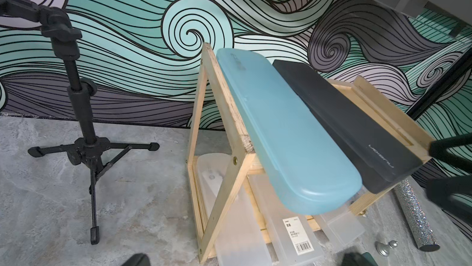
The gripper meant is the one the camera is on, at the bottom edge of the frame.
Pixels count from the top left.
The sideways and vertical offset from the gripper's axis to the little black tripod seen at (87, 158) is 22.4 cm to the left and 5.2 cm down.
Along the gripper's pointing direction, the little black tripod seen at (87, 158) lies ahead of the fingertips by 18.6 cm.
